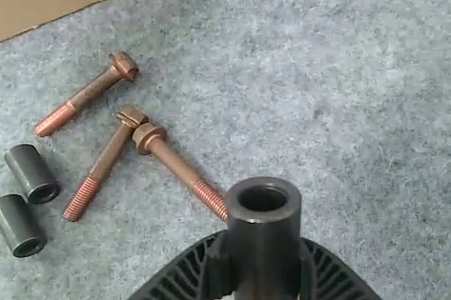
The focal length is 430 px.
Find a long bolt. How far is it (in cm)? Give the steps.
Position in the image: (122, 69)
Edges: (48, 115), (133, 60)
Span in the image = sqrt((133 - 48)**2 + (115 - 60)**2) = 101 px
True span ~ 6.3 cm
Distance from the camera = focal length * true span / span in the image = 430 * 6.3 / 101 = 26.8 cm
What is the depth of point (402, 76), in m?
0.244
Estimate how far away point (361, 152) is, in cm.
23.6
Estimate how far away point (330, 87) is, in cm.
25.0
